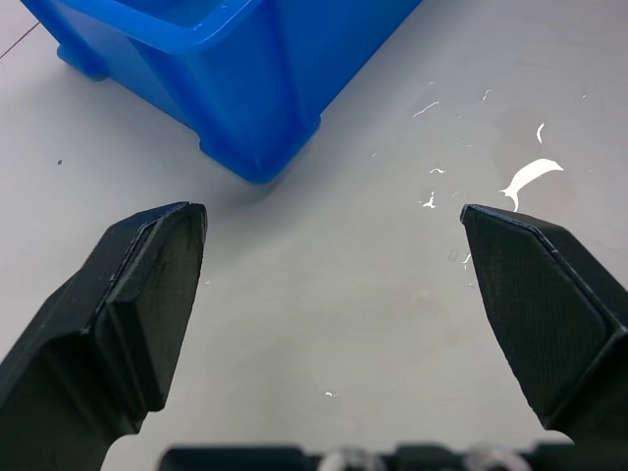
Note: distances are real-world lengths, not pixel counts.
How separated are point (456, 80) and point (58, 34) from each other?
0.757 feet

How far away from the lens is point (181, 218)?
0.08 metres

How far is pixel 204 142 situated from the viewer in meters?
0.18

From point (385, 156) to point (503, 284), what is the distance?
127 millimetres

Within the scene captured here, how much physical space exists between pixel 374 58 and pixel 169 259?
0.659ft

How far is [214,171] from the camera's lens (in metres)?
0.21

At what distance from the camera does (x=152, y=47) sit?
134 millimetres

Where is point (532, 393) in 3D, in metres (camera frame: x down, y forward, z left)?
(0.030, 0.071, -0.041)

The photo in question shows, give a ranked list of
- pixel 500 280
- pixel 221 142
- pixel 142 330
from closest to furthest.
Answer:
pixel 142 330 < pixel 500 280 < pixel 221 142

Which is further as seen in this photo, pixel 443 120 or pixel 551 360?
pixel 443 120

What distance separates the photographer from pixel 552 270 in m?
0.07

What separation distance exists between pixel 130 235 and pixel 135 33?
94 millimetres

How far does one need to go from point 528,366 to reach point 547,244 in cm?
2.4

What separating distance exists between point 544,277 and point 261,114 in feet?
0.44

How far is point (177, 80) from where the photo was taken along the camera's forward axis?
14.8 cm

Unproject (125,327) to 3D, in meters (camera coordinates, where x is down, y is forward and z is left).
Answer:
(0.014, 0.059, 0.029)

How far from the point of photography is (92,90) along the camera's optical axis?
262mm

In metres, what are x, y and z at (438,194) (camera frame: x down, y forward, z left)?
(-0.018, 0.186, -0.061)

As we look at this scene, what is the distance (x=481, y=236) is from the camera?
0.09 metres

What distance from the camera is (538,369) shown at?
6.9cm

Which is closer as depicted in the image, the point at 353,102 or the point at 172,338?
the point at 172,338

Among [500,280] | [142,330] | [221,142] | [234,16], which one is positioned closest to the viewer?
[142,330]
